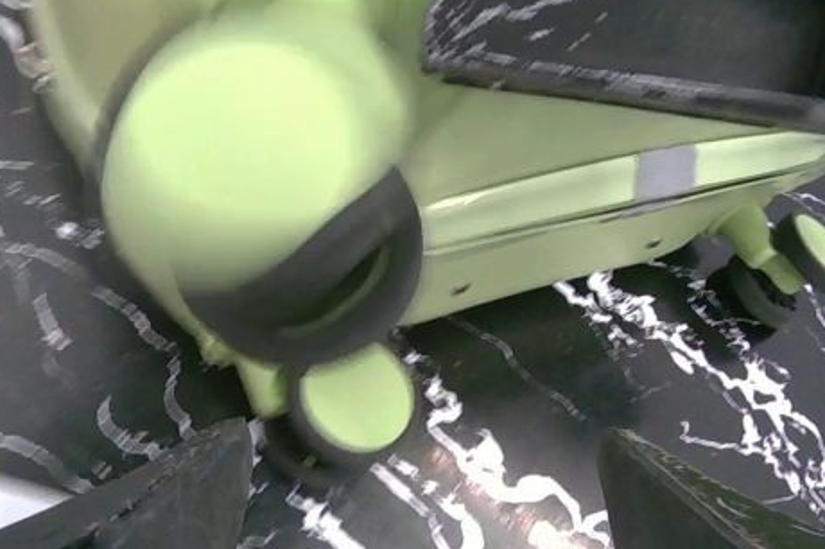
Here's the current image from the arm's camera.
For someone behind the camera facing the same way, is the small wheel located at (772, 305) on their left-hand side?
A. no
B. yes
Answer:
A.
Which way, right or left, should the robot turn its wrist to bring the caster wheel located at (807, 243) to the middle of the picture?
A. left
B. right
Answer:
B.
